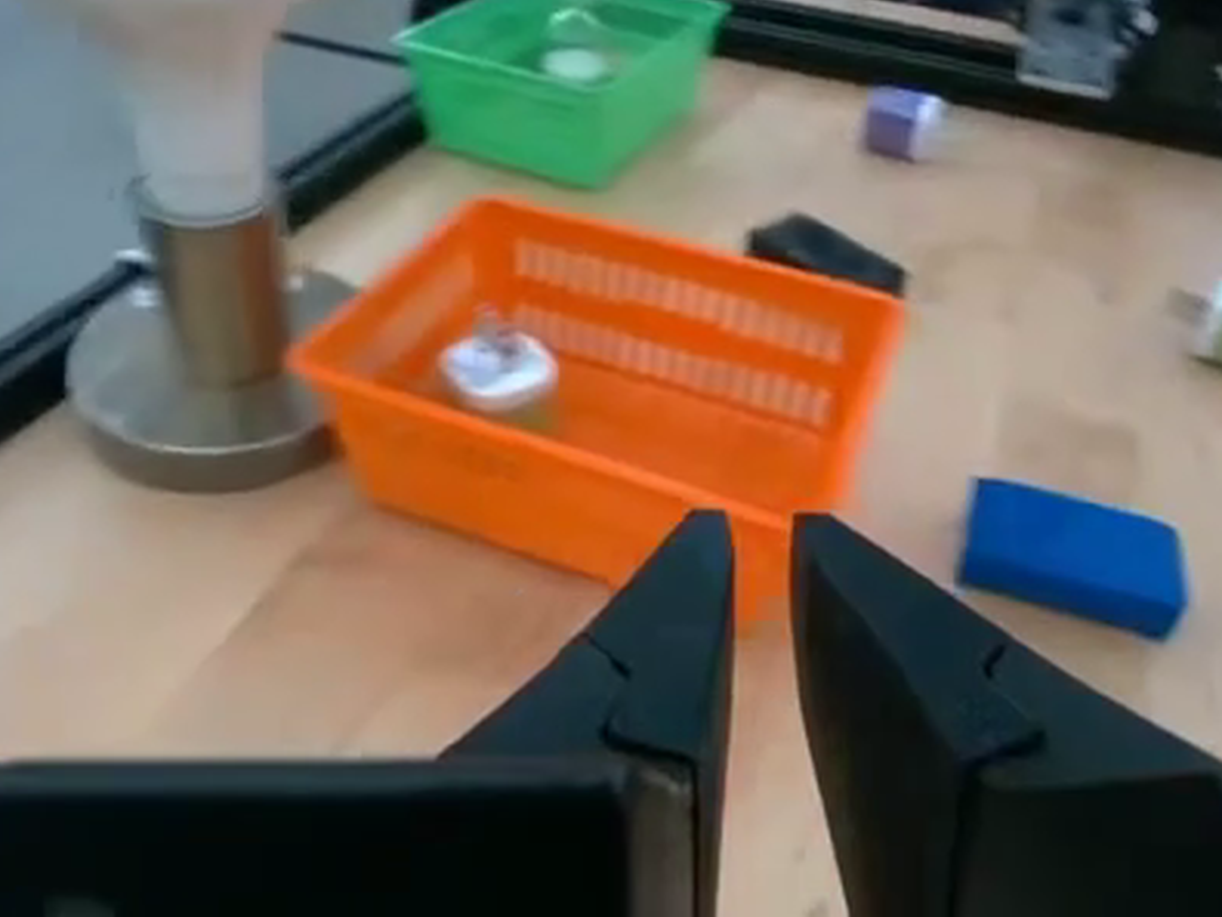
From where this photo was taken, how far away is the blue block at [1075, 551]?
The depth is 0.289 m.

